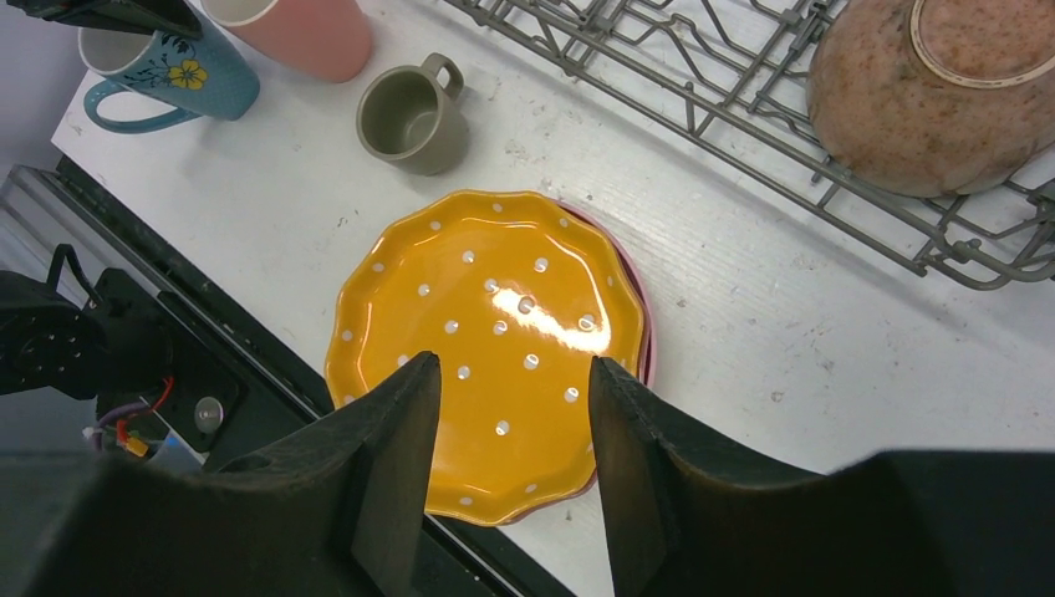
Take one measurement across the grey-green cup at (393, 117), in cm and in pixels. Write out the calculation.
True size ≈ 7.1 cm
Opposite edges: (357, 120), (459, 112)
Size in the image = √((459 - 357)² + (120 - 112)²) = 102 px
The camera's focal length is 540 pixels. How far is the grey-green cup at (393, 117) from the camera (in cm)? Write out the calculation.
Depth = focal length × true size / size in the image = 540 × 7.1 / 102 = 37.6 cm
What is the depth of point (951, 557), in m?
0.030
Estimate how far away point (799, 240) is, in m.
0.325
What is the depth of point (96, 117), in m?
0.442
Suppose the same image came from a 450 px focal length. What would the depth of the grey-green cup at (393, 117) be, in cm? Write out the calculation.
Depth = focal length × true size / size in the image = 450 × 7.1 / 102 = 31.3 cm
